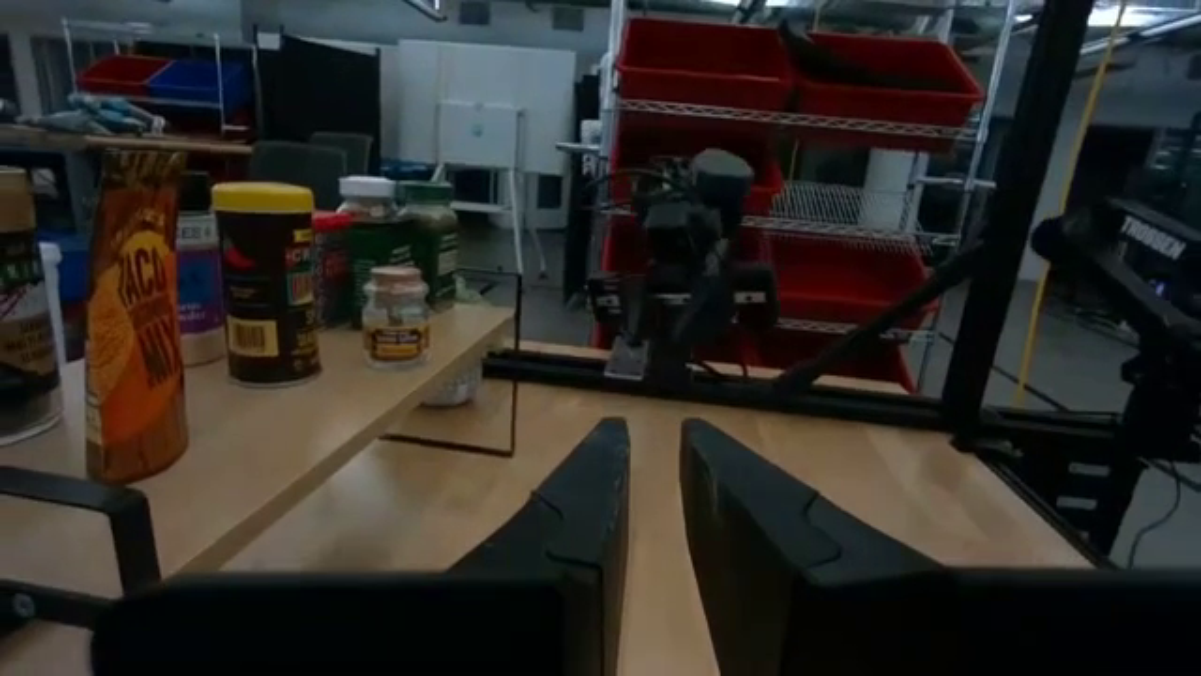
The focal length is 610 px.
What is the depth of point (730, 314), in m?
0.568
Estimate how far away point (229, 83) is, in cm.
470.1
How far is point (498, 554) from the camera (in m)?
0.061
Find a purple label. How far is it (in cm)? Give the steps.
Pixel: (201, 312)
Opposite edges: (198, 251), (202, 332)
Size in the image = sqrt((202 - 198)^2 + (332 - 251)^2) = 81 px
Physical size: about 4.7 cm
Distance = focal length * physical size / size in the image = 610 * 4.7 / 81 = 35.4 cm
